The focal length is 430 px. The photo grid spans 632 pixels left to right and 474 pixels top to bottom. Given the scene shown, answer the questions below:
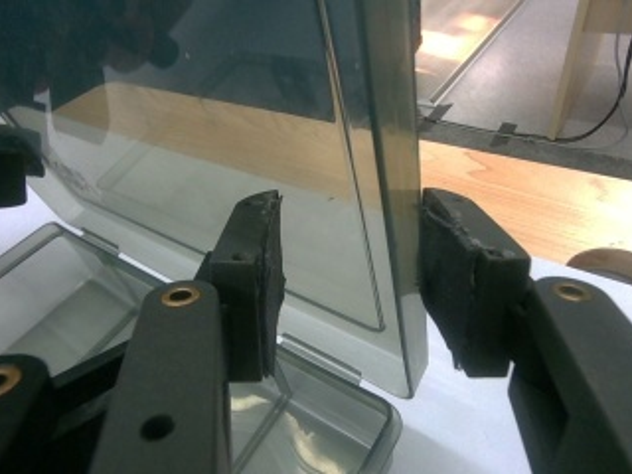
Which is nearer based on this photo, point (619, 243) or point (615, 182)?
point (619, 243)

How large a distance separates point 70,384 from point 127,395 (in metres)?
0.020

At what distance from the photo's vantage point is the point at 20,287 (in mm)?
214

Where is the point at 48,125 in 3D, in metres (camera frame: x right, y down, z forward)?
(-0.101, -0.042, 0.161)

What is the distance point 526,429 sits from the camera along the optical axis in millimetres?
71

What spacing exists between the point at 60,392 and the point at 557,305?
77mm

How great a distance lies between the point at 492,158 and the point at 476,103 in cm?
143.3

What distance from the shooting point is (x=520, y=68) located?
169.8 cm

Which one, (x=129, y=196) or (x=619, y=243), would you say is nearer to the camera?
(x=129, y=196)

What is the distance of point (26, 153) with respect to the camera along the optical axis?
7.09 inches

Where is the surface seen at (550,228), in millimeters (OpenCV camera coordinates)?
(133, -5, 241)

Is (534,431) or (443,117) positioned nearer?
(534,431)

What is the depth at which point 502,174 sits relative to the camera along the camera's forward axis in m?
0.280

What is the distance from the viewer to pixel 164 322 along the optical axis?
6.4 centimetres

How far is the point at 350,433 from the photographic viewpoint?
6.28 inches

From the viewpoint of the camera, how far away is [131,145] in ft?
0.429

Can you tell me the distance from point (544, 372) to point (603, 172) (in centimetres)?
138.6

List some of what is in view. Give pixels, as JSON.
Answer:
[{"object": "lid", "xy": [228, 127]}]
